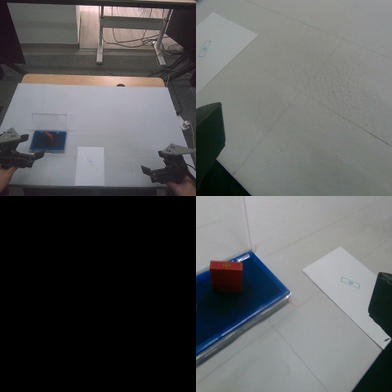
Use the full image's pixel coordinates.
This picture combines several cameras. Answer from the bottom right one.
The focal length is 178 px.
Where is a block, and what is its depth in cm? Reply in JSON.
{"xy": [225, 276], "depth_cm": 19.1}
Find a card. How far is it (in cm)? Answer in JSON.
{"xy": [349, 292], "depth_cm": 26.4}
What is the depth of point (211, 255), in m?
0.224
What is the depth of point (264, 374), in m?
0.182
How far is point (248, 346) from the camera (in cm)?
19.4
